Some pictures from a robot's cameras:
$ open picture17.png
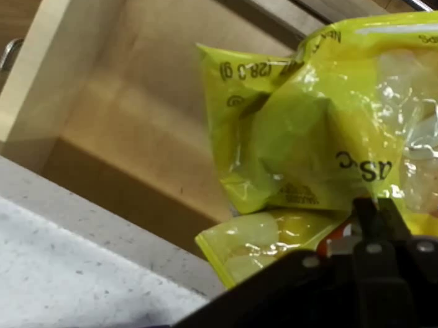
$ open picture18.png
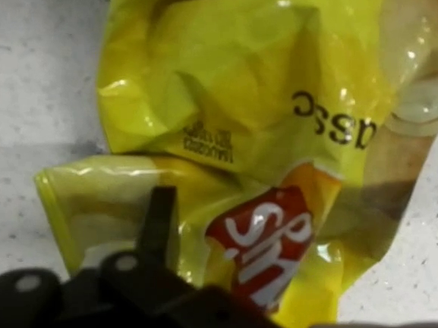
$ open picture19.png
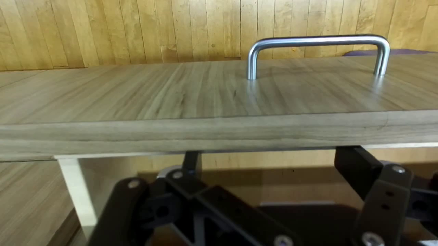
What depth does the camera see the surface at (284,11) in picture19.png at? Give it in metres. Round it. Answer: 0.81
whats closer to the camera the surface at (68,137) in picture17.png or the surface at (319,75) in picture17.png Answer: surface at (319,75) in picture17.png
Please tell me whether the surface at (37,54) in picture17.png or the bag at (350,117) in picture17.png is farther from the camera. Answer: surface at (37,54) in picture17.png
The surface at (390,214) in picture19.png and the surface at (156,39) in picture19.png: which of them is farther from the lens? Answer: surface at (156,39) in picture19.png
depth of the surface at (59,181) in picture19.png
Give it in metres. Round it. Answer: 0.27
